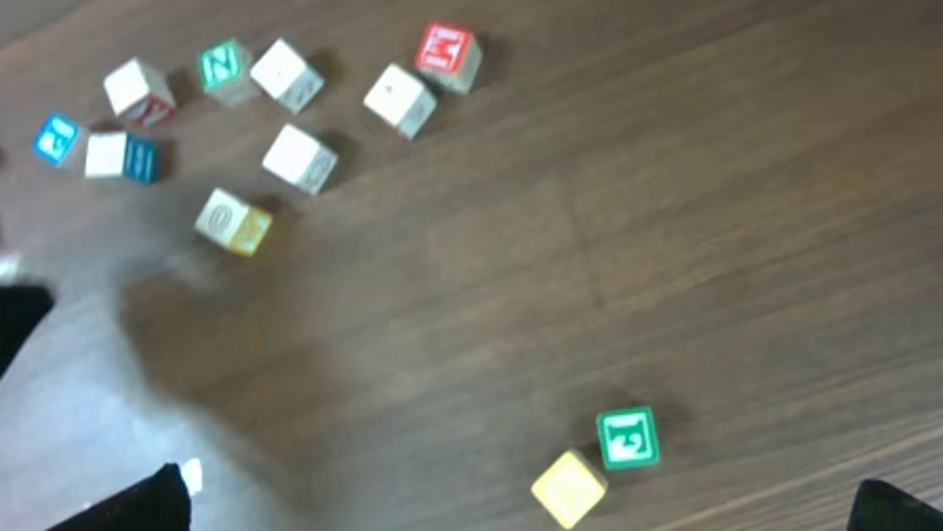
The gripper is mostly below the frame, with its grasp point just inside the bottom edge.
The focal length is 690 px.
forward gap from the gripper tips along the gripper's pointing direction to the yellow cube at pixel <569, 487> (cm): 21.5
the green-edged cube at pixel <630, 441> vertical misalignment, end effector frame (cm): 16.9 down
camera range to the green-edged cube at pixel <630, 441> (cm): 36.8
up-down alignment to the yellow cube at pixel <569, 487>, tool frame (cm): 19.4 down
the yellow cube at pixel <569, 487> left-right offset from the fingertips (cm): 2.7 to the right
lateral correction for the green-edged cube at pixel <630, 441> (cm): 5.9 to the right
